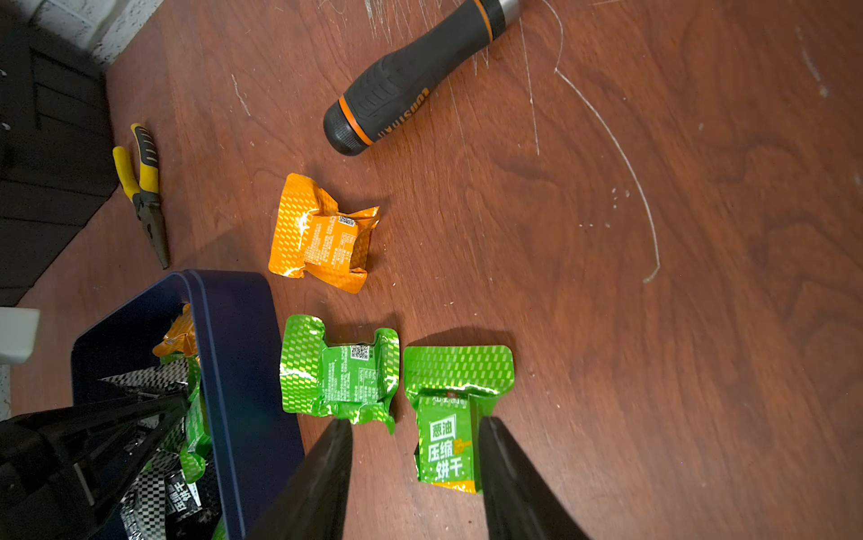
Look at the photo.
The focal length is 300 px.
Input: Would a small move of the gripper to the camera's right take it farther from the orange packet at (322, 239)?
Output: Yes
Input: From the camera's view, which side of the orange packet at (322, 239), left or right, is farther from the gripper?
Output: Left
